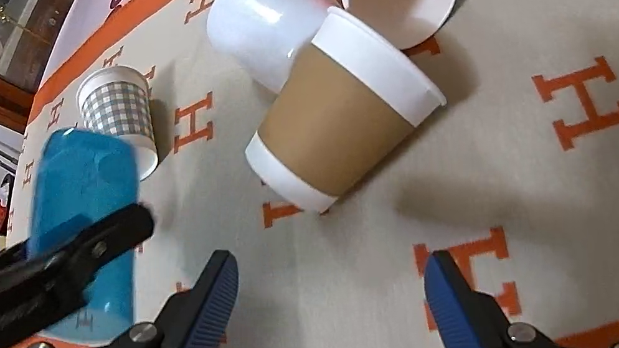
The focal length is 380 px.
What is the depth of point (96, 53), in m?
0.465
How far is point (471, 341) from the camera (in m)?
0.078
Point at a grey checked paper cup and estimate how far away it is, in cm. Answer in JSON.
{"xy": [113, 96], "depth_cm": 27.6}
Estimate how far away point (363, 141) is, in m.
0.167
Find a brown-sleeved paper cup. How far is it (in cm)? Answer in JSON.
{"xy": [352, 98], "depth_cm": 15.9}
